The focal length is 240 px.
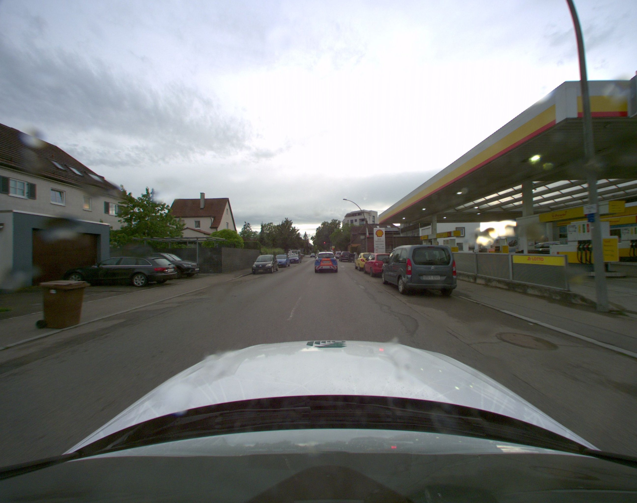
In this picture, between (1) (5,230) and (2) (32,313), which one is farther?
(1) (5,230)

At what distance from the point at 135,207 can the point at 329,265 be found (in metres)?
18.1

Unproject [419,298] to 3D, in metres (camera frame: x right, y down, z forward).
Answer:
(3.08, 1.53, 7.59)

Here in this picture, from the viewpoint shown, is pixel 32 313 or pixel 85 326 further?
pixel 32 313

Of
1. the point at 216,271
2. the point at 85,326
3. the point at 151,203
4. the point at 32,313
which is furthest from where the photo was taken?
the point at 151,203

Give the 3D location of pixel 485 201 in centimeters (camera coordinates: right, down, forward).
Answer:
(1330, -395, 1950)

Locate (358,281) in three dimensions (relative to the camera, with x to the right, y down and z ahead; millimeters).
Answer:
(1820, 1587, 12084)

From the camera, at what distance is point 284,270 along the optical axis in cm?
2221

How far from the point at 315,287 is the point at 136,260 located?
876 cm

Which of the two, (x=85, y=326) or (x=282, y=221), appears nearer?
(x=85, y=326)

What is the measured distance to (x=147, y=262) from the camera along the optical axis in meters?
11.3

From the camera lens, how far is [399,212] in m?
22.0

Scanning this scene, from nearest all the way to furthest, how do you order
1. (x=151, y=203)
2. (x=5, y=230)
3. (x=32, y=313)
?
(x=32, y=313)
(x=5, y=230)
(x=151, y=203)

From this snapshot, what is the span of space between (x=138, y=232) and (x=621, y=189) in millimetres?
37034

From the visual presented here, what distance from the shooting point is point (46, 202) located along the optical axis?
18071mm

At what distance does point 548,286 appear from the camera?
7.22 metres

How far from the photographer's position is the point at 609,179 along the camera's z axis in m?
14.8

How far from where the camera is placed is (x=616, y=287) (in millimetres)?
7469

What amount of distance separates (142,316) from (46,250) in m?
9.87

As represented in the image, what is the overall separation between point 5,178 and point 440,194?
28740mm

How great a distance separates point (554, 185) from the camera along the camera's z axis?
15827 mm

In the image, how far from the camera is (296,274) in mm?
17091

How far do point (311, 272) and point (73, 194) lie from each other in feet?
69.9
